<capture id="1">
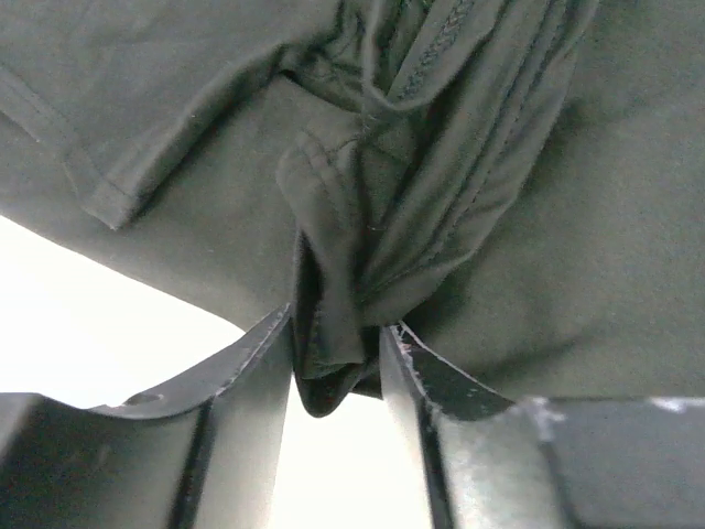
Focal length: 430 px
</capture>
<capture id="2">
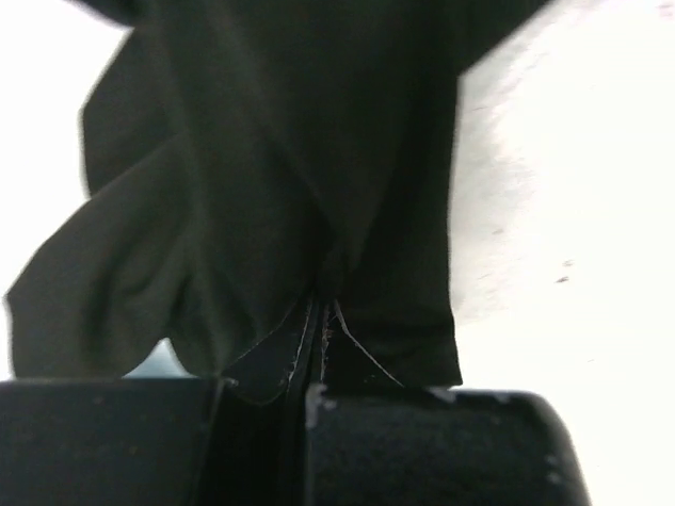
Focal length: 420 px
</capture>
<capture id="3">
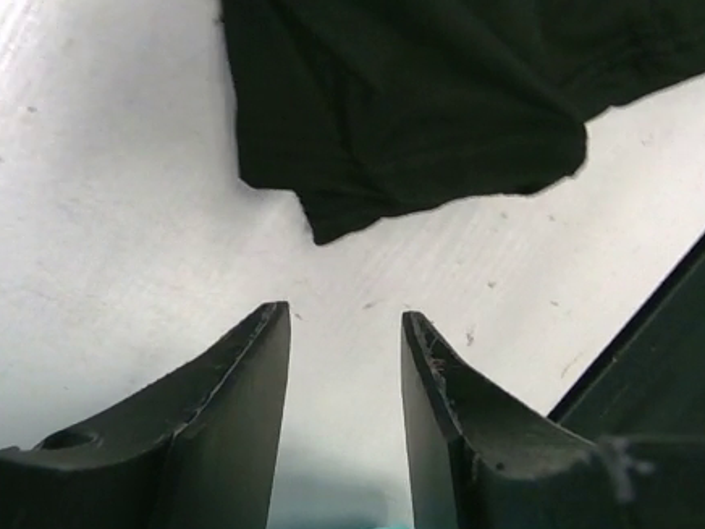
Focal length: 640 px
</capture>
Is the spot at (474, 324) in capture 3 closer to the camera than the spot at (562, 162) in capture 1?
no
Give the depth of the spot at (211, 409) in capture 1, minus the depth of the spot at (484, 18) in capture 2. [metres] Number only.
-0.031
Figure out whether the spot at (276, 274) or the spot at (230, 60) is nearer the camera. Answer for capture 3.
spot at (230, 60)
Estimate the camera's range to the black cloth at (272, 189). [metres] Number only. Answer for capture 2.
0.129
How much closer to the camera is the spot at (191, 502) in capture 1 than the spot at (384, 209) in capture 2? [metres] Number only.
0.067
